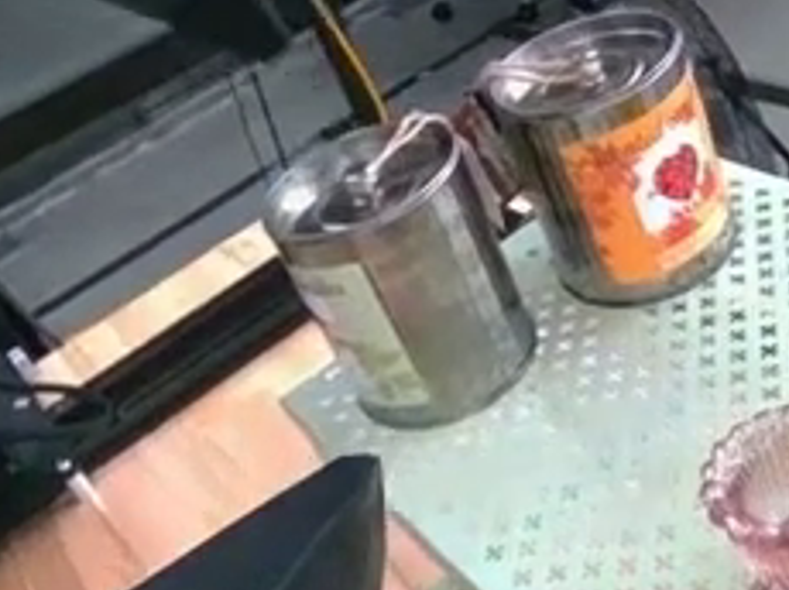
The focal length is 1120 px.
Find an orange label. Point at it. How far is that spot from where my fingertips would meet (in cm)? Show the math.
Where the fingertips would meet: pixel (661, 493), depth ~ 10.9 cm
Orange label: pixel (643, 169), depth ~ 40.5 cm
Forward = object depth - fingertip depth = 40.5 - 10.9 = 29.6 cm
Right of the fingertips ~ 2.2 cm
Down from the fingertips ~ -6.7 cm
Distance = sqrt(forward**2 + right**2 + down**2) = sqrt(29.6**2 + 2.2**2 + (-6.7)**2) = 30.4 cm
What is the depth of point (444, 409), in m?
0.415
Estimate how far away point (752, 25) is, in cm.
286.2
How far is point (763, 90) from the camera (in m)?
2.558
